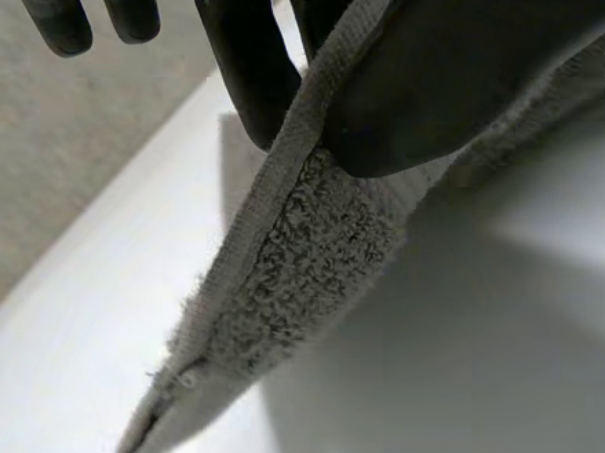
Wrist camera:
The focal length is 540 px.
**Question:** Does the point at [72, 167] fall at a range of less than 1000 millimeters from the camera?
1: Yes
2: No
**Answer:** 1: Yes

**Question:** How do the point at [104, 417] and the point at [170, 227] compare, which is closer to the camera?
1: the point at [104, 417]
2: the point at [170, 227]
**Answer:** 1: the point at [104, 417]

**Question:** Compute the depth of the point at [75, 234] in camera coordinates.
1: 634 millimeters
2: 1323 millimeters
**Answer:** 1: 634 millimeters

